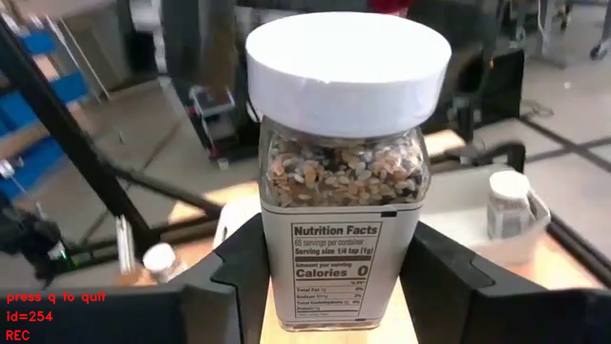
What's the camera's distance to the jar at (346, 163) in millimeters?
63
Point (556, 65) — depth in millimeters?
2934
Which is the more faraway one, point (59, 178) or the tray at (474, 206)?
point (59, 178)
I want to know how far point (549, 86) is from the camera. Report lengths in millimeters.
2635
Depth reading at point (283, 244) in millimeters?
77
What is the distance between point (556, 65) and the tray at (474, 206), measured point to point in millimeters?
3389
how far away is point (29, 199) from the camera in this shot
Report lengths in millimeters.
3074
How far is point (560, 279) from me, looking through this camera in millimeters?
397
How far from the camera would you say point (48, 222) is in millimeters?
699
